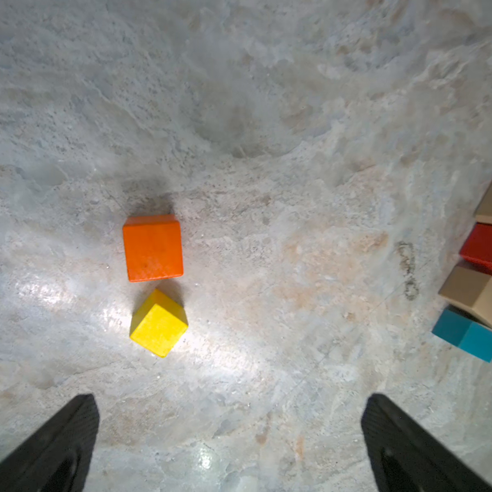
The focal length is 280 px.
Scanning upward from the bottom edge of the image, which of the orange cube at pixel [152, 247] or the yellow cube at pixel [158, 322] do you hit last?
The orange cube.
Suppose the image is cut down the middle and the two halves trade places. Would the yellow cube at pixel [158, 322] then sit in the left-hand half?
No.
